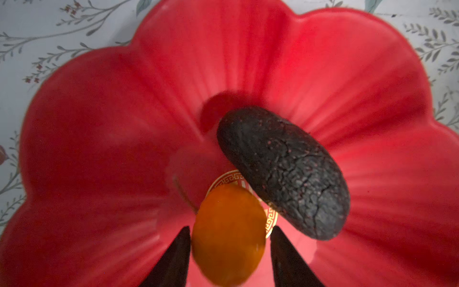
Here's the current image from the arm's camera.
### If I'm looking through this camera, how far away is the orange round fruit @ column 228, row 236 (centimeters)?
Around 8 cm.

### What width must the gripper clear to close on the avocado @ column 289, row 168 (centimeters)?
Around 4 cm.

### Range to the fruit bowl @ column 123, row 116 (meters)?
Around 0.10 m.

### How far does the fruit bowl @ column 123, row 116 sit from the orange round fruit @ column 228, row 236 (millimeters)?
Around 89 mm.

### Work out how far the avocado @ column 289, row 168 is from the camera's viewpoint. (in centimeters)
Around 8 cm.

